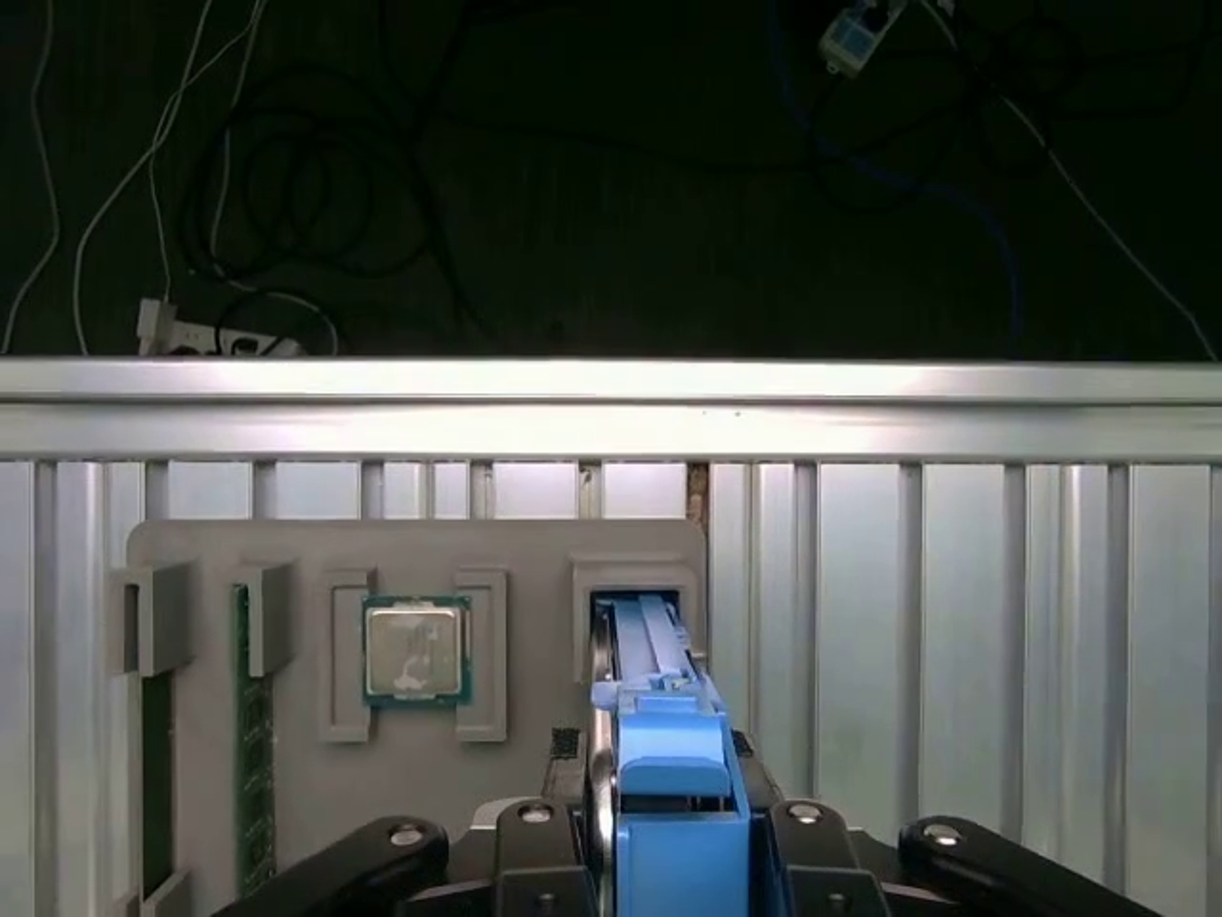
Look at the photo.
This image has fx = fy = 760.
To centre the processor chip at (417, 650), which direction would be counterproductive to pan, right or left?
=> Right.
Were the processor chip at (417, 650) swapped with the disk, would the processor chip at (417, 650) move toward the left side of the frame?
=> No.
